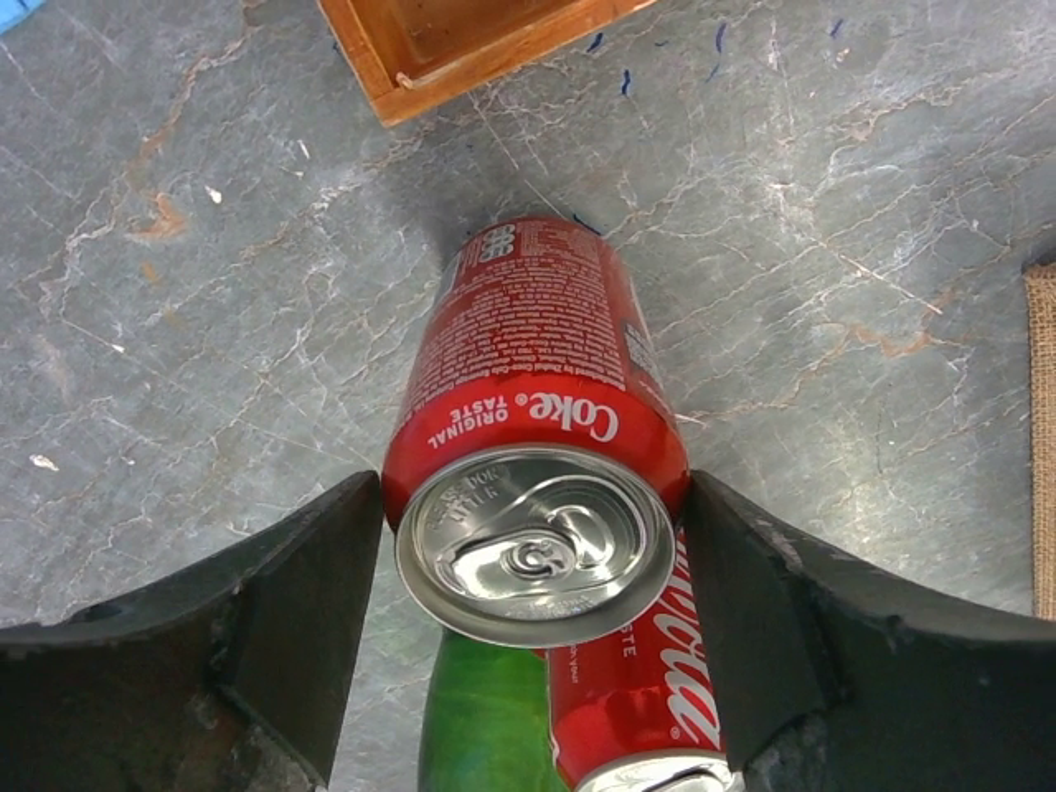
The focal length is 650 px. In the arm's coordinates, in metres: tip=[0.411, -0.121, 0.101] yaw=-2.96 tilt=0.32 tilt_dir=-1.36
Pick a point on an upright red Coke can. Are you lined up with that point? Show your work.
Upright red Coke can: at (530, 414)
Spot straight below the gripper: (527, 478)
Gap right in the image ≈ 0.001 m
Gap up in the image ≈ 0.033 m
Image right, in the arm's axes = (cos(yaw), sin(yaw)) = (cos(-2.96), sin(-2.96)) = (-0.984, -0.181)
Image up, in the arm's axes = (-sin(yaw), cos(yaw)) = (0.181, -0.984)
Move = gap right · image right + gap up · image up = 0.001 · (-0.984, -0.181) + 0.033 · (0.181, -0.984) = (0.005, -0.033) m
Target = tip + move = (0.411, -0.121) + (0.005, -0.033) = (0.416, -0.154) m
Distance to move = √(0.005² + (-0.033)²) = 0.033 m
Lined up (within 0.02 m)? 0.033 ≥ 0.02, so no
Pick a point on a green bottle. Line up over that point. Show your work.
Green bottle: at (485, 726)
Spot straight below the gripper: (527, 478)
Gap right in the image ≈ -0.018 m
Gap up in the image ≈ -0.138 m
Image right, in the arm's axes = (cos(yaw), sin(yaw)) = (cos(-2.96), sin(-2.96)) = (-0.984, -0.181)
Image up, in the arm's axes = (-sin(yaw), cos(yaw)) = (0.181, -0.984)
Move = gap right · image right + gap up · image up = -0.018 · (-0.984, -0.181) + (-0.138) · (0.181, -0.984) = (-0.007, 0.139) m
Target = tip + move = (0.411, -0.121) + (-0.007, 0.139) = (0.404, 0.018) m
Distance to move = √((-0.007)² + 0.139²) = 0.139 m
Lined up before the move (within 0.02 m)? 0.139 ≥ 0.02, so no
